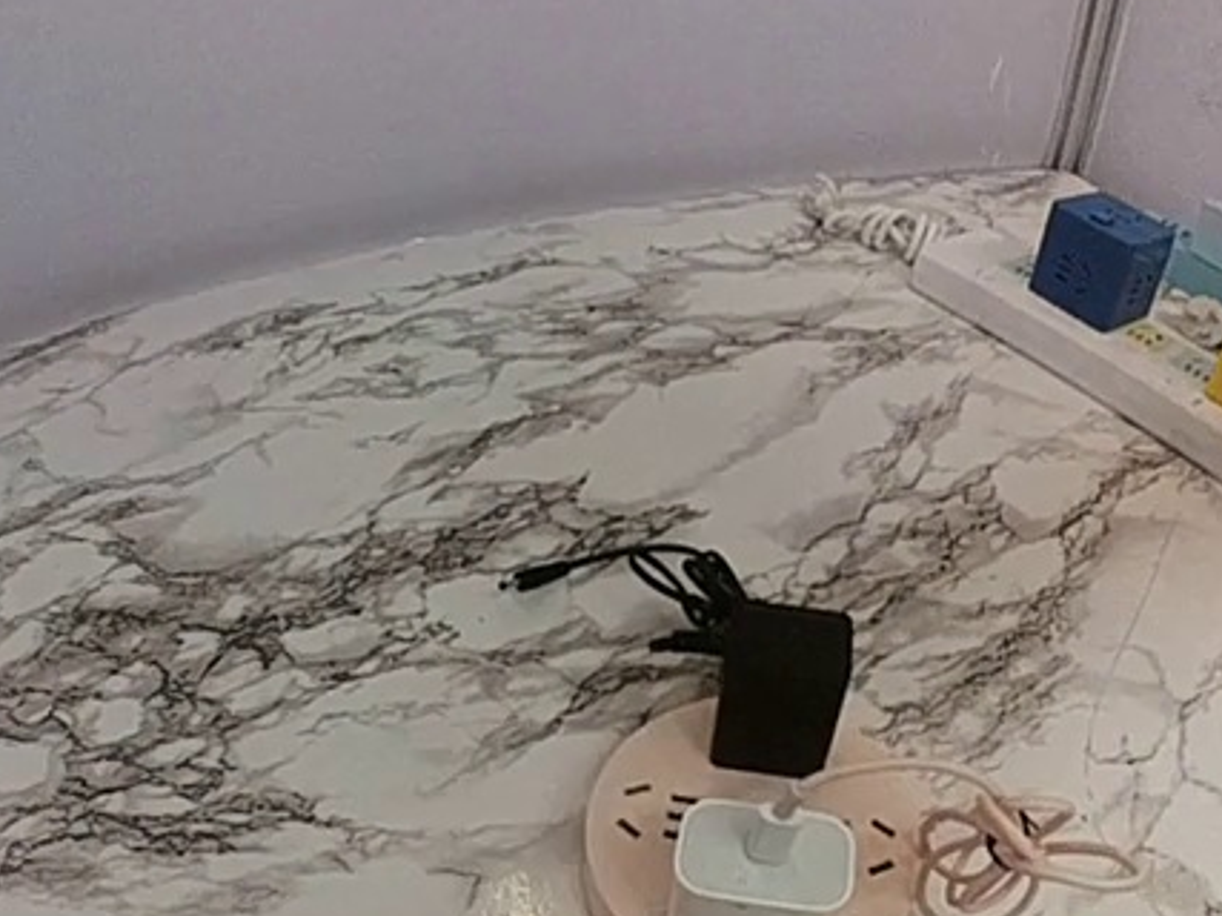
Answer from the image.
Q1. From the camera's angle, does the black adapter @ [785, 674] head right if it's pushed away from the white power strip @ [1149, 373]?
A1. no

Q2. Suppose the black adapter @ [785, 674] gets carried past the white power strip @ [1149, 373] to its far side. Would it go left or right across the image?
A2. right

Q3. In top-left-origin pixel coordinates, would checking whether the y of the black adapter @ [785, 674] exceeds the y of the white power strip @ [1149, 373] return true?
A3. yes

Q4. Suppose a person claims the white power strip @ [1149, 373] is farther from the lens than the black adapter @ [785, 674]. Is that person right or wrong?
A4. right

